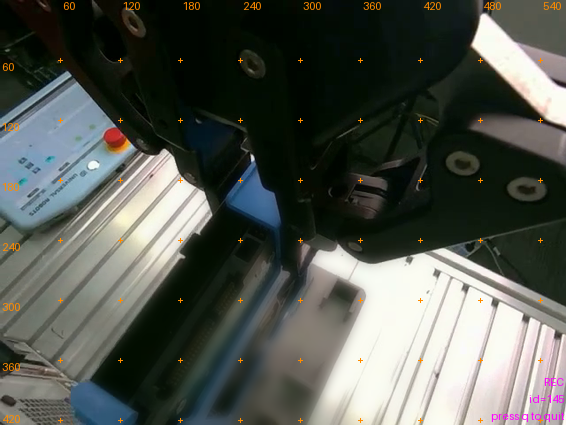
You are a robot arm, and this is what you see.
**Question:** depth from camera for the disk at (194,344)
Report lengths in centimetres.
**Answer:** about 10.9 cm

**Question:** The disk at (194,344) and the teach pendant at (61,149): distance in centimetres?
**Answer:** about 52.0 cm

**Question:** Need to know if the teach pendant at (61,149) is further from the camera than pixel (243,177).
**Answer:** yes

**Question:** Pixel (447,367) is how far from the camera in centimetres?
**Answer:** about 41.7 cm

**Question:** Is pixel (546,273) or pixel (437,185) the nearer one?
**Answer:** pixel (437,185)

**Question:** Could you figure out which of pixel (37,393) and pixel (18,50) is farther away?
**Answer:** pixel (18,50)

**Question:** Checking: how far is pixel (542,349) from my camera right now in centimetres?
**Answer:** about 42.7 cm

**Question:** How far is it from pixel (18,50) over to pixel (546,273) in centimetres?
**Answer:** about 267.4 cm

